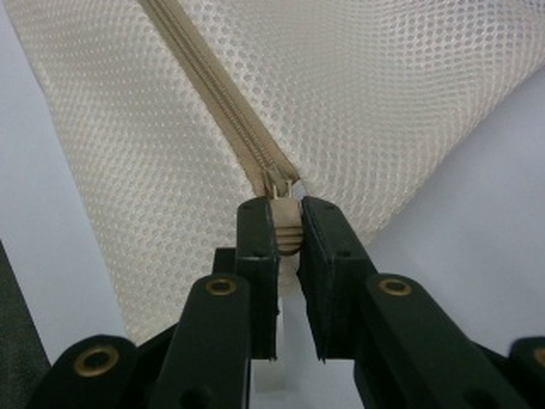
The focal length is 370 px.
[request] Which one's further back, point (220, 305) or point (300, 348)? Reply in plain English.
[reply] It's point (300, 348).
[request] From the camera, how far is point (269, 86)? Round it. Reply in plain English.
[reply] That's 13 cm.
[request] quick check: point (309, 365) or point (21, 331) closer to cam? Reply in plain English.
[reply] Point (309, 365).
